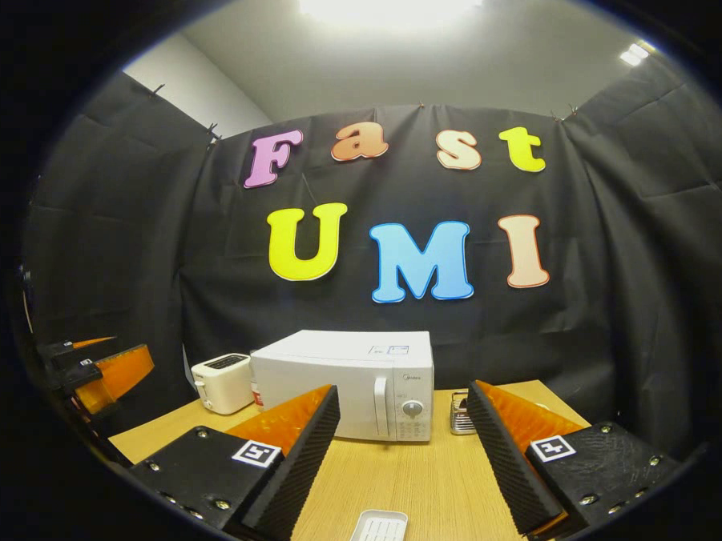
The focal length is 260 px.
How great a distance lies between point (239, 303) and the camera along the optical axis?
958 mm

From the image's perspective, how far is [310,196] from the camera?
38.23 inches

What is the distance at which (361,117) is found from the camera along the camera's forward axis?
1.001 metres

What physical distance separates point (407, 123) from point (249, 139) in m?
0.785

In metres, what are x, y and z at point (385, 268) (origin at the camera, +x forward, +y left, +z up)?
(0.881, -0.082, 0.008)

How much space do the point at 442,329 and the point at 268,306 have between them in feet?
2.140

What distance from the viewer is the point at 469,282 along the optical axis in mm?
820

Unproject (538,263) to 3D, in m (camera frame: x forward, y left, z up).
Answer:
(0.772, -0.644, 0.036)

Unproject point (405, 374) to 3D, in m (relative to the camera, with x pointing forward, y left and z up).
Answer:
(0.449, -0.079, -0.228)

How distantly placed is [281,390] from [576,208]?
1240 millimetres

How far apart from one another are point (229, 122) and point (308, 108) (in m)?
0.834

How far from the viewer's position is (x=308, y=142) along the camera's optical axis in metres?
1.022

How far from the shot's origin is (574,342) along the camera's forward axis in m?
0.678

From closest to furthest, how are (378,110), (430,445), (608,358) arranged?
(430,445)
(608,358)
(378,110)

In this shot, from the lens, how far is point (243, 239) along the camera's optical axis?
98.7cm

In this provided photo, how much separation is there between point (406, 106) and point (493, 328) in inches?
46.30

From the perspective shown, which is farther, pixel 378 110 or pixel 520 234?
pixel 378 110

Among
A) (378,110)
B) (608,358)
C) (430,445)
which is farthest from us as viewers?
(378,110)

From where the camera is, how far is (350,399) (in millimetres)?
475

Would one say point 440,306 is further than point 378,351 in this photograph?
Yes

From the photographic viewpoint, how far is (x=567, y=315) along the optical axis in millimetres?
708

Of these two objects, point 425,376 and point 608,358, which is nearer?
point 425,376

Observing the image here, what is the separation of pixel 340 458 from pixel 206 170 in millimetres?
1452
